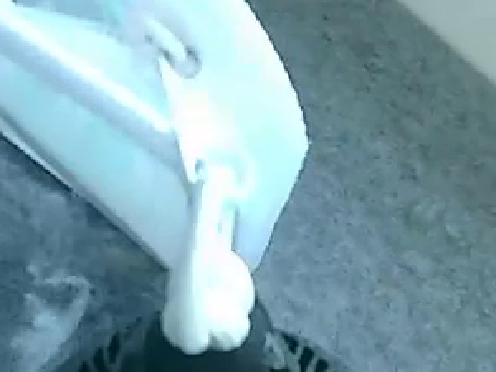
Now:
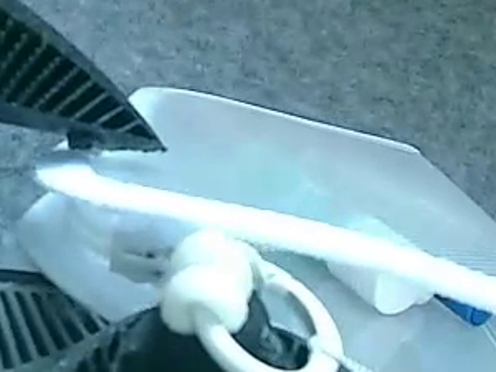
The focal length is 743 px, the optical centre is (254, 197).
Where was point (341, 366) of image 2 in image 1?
on the gripper
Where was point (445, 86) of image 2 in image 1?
out of view
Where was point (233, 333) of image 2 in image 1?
moved
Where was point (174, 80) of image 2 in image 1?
hidden
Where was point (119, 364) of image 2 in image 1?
on the gripper
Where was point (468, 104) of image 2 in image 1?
out of view
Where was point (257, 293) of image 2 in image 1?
on the gripper
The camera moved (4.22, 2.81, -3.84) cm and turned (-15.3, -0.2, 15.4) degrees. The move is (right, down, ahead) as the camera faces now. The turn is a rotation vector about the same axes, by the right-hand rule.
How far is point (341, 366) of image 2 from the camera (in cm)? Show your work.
Same point in image 1: it moves with the camera, so can't triangulate
Estimated depth ≈ 10.2 cm
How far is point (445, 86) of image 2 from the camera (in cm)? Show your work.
Same point in image 1: out of view, so can't triangulate
Estimated depth ≈ 36.0 cm
